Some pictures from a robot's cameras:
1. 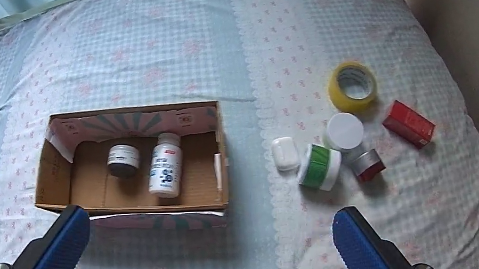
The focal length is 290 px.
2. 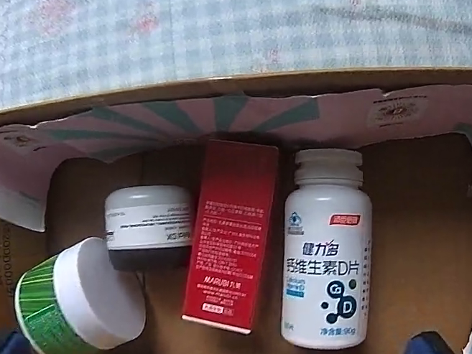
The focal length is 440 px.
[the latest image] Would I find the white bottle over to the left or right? Right
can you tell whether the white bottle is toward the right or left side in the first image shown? Left
